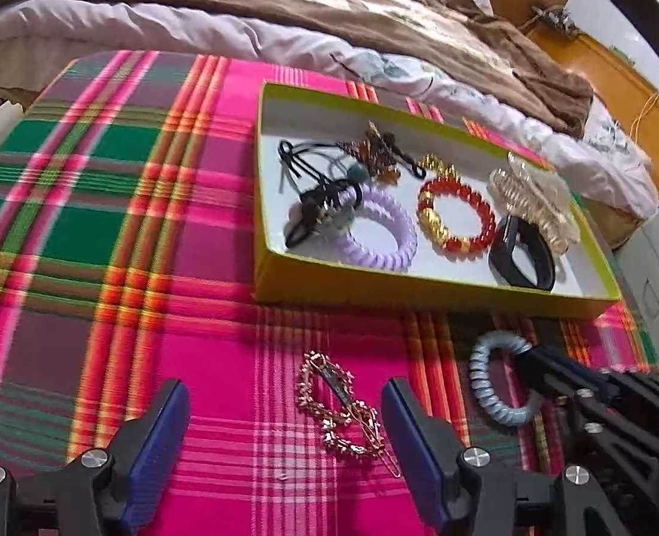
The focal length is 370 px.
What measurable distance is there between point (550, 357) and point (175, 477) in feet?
0.620

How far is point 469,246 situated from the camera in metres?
0.223

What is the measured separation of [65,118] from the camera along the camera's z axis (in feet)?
0.619

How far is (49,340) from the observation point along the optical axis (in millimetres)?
114

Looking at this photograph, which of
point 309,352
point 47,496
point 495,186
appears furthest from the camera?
point 495,186

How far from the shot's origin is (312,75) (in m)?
0.319

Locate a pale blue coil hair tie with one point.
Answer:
(490, 378)

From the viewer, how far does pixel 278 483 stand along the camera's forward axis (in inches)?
4.63

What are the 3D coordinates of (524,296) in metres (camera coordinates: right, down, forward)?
(0.108, 0.015, 0.185)

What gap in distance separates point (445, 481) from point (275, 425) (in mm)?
77

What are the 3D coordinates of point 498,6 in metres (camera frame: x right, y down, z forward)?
(1.000, -1.472, 1.539)

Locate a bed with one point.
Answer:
(231,5)

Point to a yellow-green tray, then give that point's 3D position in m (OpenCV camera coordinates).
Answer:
(412, 290), at (0.038, 0.010, 0.163)

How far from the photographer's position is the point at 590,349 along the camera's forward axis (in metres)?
0.230

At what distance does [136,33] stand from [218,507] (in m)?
0.615

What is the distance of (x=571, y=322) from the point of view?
0.777 ft

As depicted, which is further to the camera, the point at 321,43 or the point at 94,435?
the point at 321,43

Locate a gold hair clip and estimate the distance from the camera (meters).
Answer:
[341,407], 0.144 meters

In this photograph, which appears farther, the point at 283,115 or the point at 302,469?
the point at 283,115

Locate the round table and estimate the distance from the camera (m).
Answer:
(51, 226), 0.143 m

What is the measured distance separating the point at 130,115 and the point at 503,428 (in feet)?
0.964

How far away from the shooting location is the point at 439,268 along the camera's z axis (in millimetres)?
210
